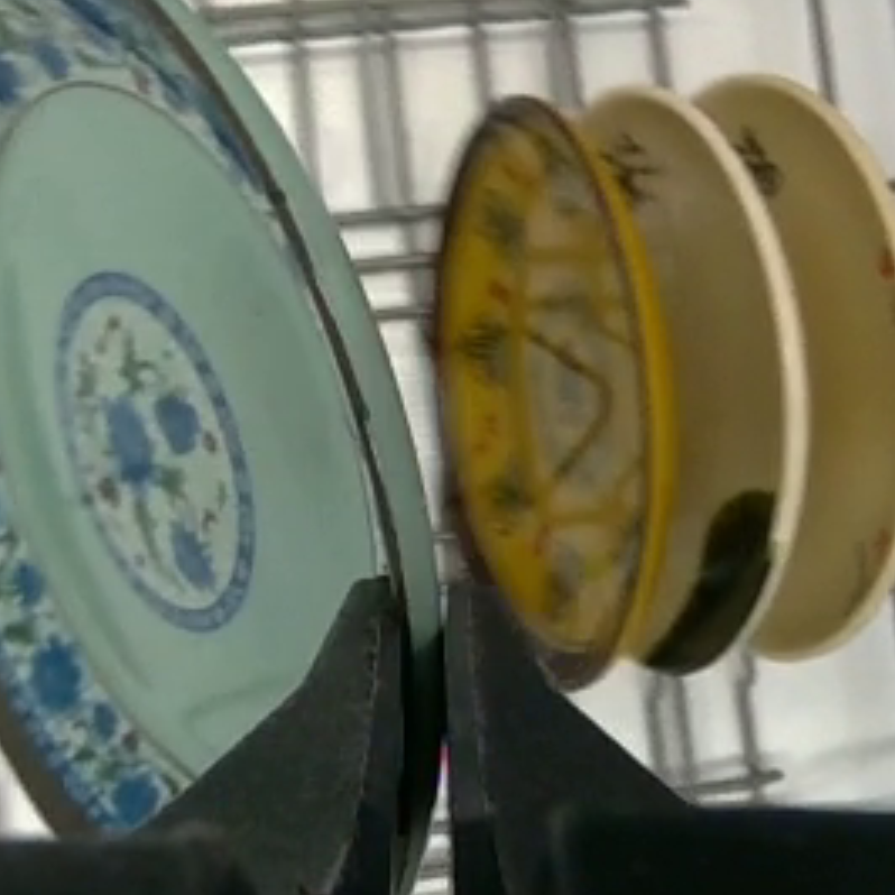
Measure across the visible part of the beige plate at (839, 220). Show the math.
Physical span ≈ 12.7 cm
Edges: (800, 84), (858, 626)
Apparent span = √((858 - 800)² + (626 - 84)²) = 545 px
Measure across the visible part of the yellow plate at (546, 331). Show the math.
Physical span ≈ 14.2 cm
Edges: (521, 98), (588, 676)
Apparent span = √((588 - 521)² + (676 - 98)²) = 582 px
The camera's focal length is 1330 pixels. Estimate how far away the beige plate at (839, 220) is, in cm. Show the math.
Distance = focal length · physical span / apparent span = 1330 · 12.7 / 545 = 31.0 cm
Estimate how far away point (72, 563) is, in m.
0.22
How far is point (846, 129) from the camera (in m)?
0.30
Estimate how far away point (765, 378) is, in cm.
28.2
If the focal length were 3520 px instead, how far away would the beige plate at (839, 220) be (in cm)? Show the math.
Distance = focal length · physical span / apparent span = 3520 · 12.7 / 545 = 82.0 cm
